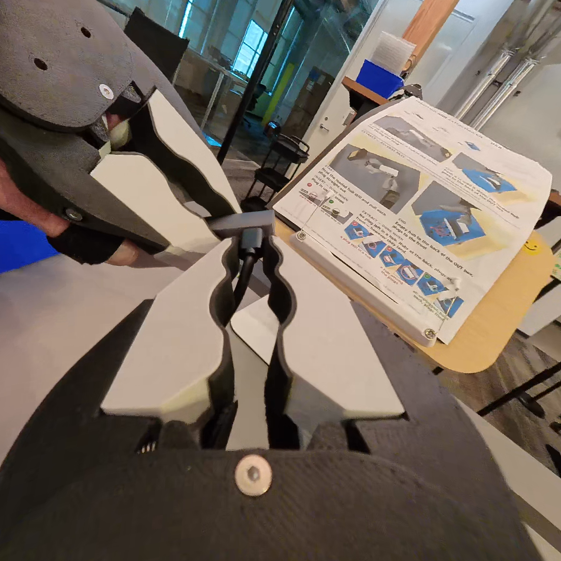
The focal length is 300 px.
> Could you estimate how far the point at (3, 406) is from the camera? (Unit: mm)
Approximately 236 millimetres
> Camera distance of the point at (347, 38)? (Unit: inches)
Approximately 158 inches
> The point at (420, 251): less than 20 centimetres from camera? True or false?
False
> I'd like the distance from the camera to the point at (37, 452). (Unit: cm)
Approximately 5 centimetres
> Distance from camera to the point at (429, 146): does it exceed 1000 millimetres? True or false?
False
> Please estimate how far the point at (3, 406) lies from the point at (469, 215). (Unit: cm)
Approximately 56 centimetres
